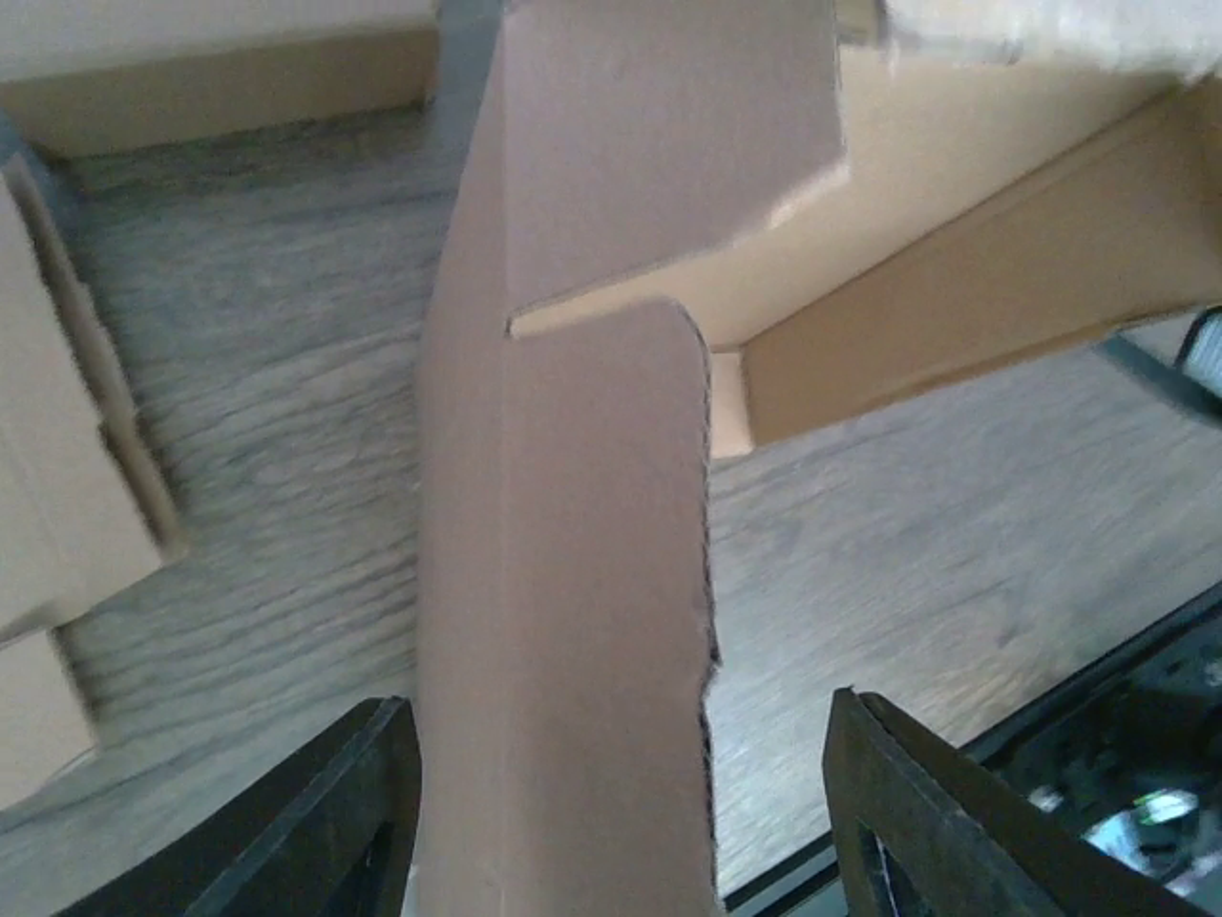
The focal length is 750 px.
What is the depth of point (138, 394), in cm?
33.3
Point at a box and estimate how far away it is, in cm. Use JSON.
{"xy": [739, 172], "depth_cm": 9.4}
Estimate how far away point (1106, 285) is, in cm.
22.0
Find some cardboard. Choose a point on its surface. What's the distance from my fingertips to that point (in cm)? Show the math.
Where the fingertips would meet: at (623, 737), depth ≈ 9.5 cm
Cardboard: at (48, 736), depth ≈ 28.9 cm
Ahead = object depth − fingertip depth = 28.9 − 9.5 = 19.4 cm
Right of the fingertips ≈ -22.4 cm
Down from the fingertips ≈ 7.1 cm
Straight-line distance = √(ahead² + right² + down²) = √(19.4² + (-22.4)² + 7.1²) = 30.5 cm
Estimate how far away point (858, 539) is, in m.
0.45
